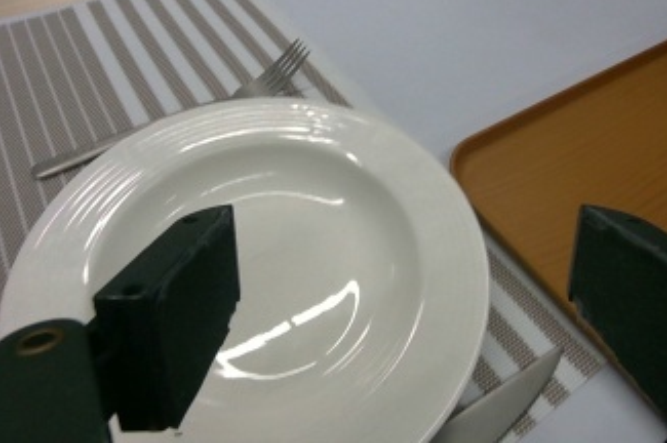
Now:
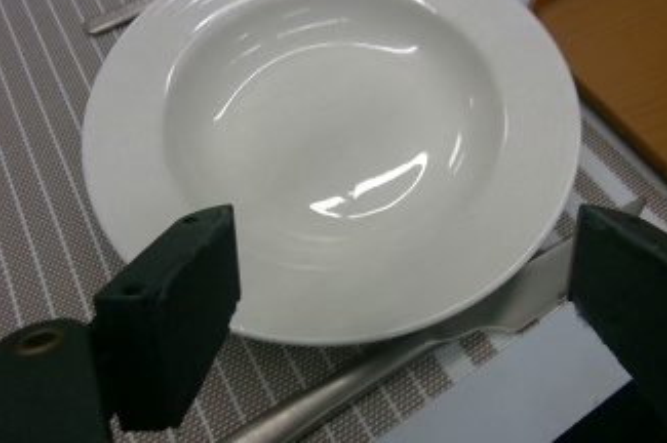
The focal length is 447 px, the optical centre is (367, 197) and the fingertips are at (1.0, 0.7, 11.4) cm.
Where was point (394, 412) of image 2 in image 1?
out of view
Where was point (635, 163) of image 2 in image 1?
[551, 310]
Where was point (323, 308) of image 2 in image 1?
out of view
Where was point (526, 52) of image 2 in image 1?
[440, 207]
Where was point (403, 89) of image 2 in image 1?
[332, 239]
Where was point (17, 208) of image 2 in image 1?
out of view
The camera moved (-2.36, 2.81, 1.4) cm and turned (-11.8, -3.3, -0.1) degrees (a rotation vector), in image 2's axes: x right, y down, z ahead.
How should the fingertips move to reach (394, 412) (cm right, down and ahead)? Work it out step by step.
Match in image 1: out of view, so can't triangulate
Depth by eye ~ 17.3 cm
Right of the camera = (x - centre x) * depth / focal length = (394 - 367) * 17.3 / 447 = 1.0 cm
Down from the camera = (y - centre y) * depth / focal length = (412 - 197) * 17.3 / 447 = 8.3 cm
Offset = (right, down, depth) - fingertips = (1.0, 8.3, 17.3) - (1.0, 0.7, 11.4) = (0.0, 7.6, 5.9) cm
Between the fingers? no
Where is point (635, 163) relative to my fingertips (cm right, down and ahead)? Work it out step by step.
Match in image 1: (551, 310)
Lens distortion: small
Without the rotation = (551, 310) rotated by (11.8, 3.3, 0.1) degrees = (576, 218)
Disparity in x = 576 - 635 = -59 px
Pixels from centre = 576 - 367 = 209 px
Depth = (focal length * move right - pixels from centre * move ahead) / disparity = (447 * (-2.36) - 209 * 1.4) / (-59) = (-1054.92 - 292.6) / (-59) = -1347.52 / (-59) = 22.8 cm
Right of the camera = (x - centre x) * depth / focal length = (635 - 367) * 22.8 / 447 = 13.7 cm
Down from the camera = (y - centre y) * depth / focal length = (163 - 197) * 22.8 / 447 = -1.7 cm
Offset = (right, down, depth) - fingertips = (13.7, -1.7, 22.8) - (1.0, 0.7, 11.4) = (12.7, -2.4, 11.4) cm
Between the fingers? no
